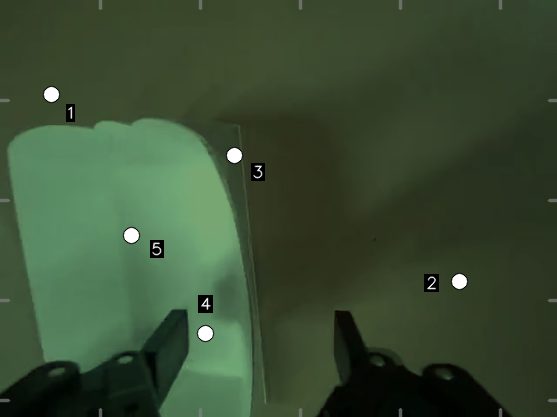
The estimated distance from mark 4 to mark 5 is 2.4 inches.
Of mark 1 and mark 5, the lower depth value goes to mark 5.
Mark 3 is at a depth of 9.3 inches.
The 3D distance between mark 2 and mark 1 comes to 13.8 inches.
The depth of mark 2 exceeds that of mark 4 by 1.8 inches.
